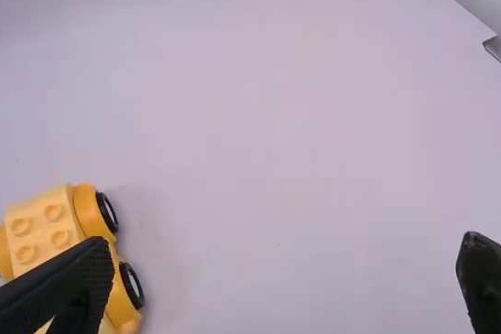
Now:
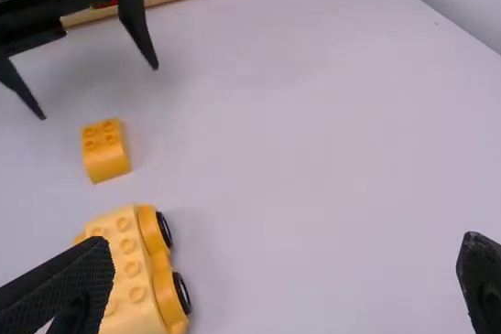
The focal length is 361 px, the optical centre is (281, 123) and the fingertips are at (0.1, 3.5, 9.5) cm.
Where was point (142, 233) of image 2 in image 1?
[79, 222]
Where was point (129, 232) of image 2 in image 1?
[63, 222]
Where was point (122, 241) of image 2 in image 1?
[54, 233]
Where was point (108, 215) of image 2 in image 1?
[34, 203]
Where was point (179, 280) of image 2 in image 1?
[127, 271]
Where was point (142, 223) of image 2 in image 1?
[79, 210]
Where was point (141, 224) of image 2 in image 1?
[78, 211]
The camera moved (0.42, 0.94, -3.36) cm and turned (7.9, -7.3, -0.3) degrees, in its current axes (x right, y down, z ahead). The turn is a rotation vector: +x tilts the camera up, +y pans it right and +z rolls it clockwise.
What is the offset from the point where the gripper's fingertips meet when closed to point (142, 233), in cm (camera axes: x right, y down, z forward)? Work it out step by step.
Match in image 1: (79, 222)
Lens distortion: small
With the camera's turn undone = (79, 222) rotated by (-7.9, 7.3, 0.3) degrees = (127, 269)
Shift in y = 269 - 233 = 36 px
Pixels from centre = 269 - 123 = 146 px
Depth = (focal length * move down - pixels from centre * move ahead) / shift = (361 * 0.94 - 146 * (-3.36)) / 36 = (339.34 - (-490.56)) / 36 = 829.9 / 36 = 23.1 cm
Right of the camera = (x - centre x) * depth / focal length = (142 - 281) * 23.1 / 361 = -8.9 cm
Down from the camera = (y - centre y) * depth / focal length = (233 - 123) * 23.1 / 361 = 7.0 cm
Offset = (right, down, depth) - fingertips = (-8.9, 7.0, 23.1) - (0.1, 3.5, 9.5) = (-9.0, 3.5, 13.6) cm
Between the fingers? no
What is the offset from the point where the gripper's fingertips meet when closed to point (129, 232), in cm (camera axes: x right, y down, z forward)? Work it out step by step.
Match in image 1: (63, 222)
Lens distortion: small
With the camera's turn undone = (63, 222) rotated by (-7.9, 7.3, 0.3) degrees = (113, 268)
Shift in y = 268 - 232 = 36 px
Pixels from centre = 268 - 123 = 145 px
Depth = (focal length * move down - pixels from centre * move ahead) / shift = (361 * 0.94 - 145 * (-3.36)) / 36 = (339.34 - (-487.2)) / 36 = 826.54 / 36 = 23.0 cm
Right of the camera = (x - centre x) * depth / focal length = (129 - 281) * 23.0 / 361 = -9.7 cm
Down from the camera = (y - centre y) * depth / focal length = (232 - 123) * 23.0 / 361 = 6.9 cm
Offset = (right, down, depth) - fingertips = (-9.7, 6.9, 23.0) - (0.1, 3.5, 9.5) = (-9.8, 3.4, 13.5) cm
Between the fingers? no
